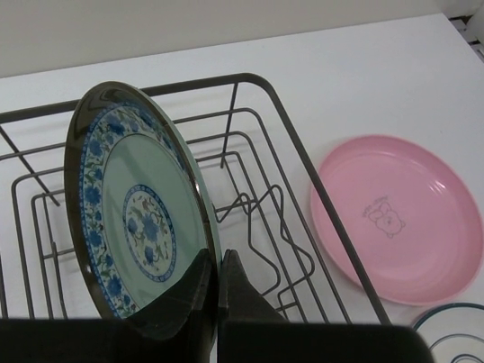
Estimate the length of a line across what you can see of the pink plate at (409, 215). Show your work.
Physical size ≈ 19.8 cm
Edges: (371, 136), (450, 297)
Size in pixels = sqrt((450 - 371)^2 + (297 - 136)^2) = 179 px
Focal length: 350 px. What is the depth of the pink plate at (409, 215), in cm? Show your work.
Distance from the camera = focal length * physical size / size in pixels = 350 * 19.8 / 179 = 38.7 cm
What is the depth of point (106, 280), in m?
0.210
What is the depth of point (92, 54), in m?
0.419
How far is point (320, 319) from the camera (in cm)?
34.5
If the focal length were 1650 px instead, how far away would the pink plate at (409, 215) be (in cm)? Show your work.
Distance from the camera = focal length * physical size / size in pixels = 1650 * 19.8 / 179 = 182.5 cm
